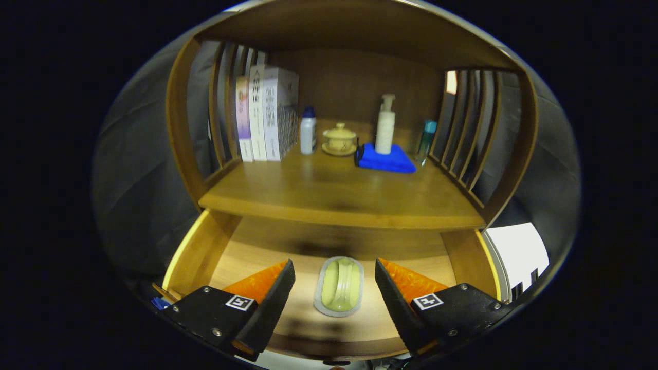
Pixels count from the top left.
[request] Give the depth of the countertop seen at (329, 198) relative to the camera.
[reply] approximately 274 mm
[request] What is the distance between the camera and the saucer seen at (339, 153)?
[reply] approximately 403 mm
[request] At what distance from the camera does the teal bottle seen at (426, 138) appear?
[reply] approximately 385 mm
